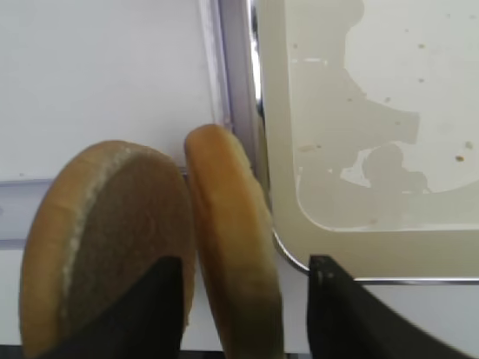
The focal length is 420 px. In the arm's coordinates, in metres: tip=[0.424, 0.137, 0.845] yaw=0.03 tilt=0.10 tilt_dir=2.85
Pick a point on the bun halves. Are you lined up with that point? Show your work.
Bun halves: at (233, 261)
Going straight down, the gripper lands at: (246, 286)
Error right in the image ~ -0.003 m
Error up in the image ~ 0.014 m
Image right, in the arm's axes = (cos(yaw), sin(yaw)) = (cos(0.03), sin(0.03)) = (1.000, 0.030)
Image up, in the arm's axes = (-sin(yaw), cos(yaw)) = (-0.030, 1.000)
Move = error right * image right + error up * image up = -0.003 * (1.000, 0.030) + 0.014 * (-0.030, 1.000) = (-0.003, 0.014) m
Goal = tip + move = (0.424, 0.137) + (-0.003, 0.014) = (0.421, 0.151) m
Distance to move = sqrt((-0.003)**2 + 0.014**2) = 0.014 m
Lined up (within 0.02 m)? 0.014 < 0.02, so yes
